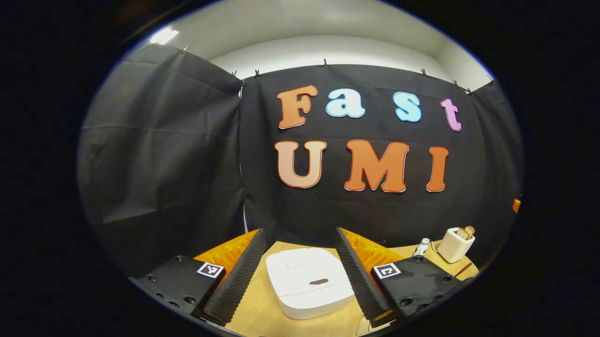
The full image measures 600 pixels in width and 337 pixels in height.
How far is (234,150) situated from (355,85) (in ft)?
2.963

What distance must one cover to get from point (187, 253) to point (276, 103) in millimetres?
1188

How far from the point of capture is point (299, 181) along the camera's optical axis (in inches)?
33.19

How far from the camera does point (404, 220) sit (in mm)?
636

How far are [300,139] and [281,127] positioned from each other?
15.9 cm

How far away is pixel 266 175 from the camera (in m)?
0.935

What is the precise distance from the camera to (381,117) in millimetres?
683

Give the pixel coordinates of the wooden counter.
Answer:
(256,311)

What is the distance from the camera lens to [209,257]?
0.075m

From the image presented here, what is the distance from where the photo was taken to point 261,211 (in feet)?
3.111

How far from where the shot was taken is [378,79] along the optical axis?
0.667 m

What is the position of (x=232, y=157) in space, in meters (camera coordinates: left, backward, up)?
(0.434, -0.912, 0.088)

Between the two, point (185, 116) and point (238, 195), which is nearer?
point (185, 116)

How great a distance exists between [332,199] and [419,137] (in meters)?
0.639

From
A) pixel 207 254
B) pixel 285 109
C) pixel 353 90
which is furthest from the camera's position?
pixel 285 109

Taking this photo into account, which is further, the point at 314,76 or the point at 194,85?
the point at 314,76

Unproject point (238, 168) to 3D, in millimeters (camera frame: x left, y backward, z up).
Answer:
(405, -953, 1)

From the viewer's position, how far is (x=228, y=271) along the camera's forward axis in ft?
0.207

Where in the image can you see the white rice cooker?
(306, 288)
